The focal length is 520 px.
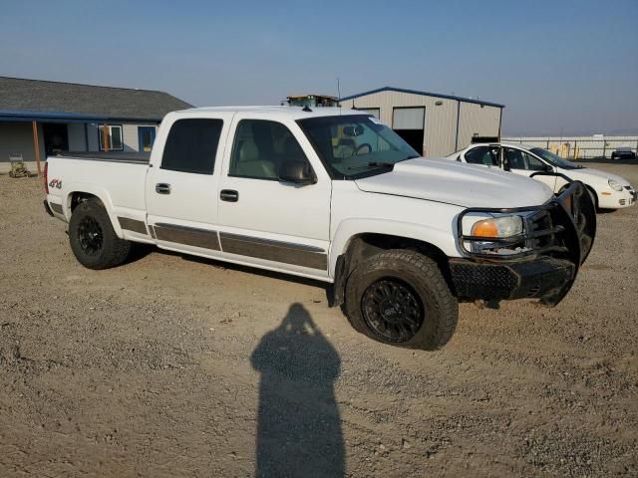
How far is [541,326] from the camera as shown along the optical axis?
4.72 meters

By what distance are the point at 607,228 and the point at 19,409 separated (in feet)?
31.1

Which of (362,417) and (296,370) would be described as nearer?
(362,417)

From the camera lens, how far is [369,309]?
432cm

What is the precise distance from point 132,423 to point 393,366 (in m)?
1.89

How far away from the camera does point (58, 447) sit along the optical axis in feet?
9.78

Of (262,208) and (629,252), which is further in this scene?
(629,252)

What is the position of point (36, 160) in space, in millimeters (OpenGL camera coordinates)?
(-12838, 3555, -23516)

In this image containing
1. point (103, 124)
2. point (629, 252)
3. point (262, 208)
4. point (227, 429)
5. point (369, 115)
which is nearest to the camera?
point (227, 429)

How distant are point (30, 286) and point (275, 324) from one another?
310cm

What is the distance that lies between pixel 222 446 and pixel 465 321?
2732 millimetres

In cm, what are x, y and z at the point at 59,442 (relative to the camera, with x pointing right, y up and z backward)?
(-152, -119, -303)

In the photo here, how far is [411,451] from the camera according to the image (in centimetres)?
296

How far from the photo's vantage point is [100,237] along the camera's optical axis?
6.33m

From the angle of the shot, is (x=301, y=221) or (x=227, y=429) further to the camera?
(x=301, y=221)

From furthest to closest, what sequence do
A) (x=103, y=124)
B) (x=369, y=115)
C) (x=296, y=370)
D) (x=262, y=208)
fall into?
1. (x=103, y=124)
2. (x=369, y=115)
3. (x=262, y=208)
4. (x=296, y=370)

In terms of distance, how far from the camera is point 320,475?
2748 millimetres

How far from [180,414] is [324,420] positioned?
0.92 meters

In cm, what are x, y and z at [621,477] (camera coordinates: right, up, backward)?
(159, -125, -272)

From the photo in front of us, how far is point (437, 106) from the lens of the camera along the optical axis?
2639 centimetres

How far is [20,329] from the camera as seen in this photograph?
4672 mm

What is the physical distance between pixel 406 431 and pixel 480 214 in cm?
163

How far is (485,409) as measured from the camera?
339 centimetres
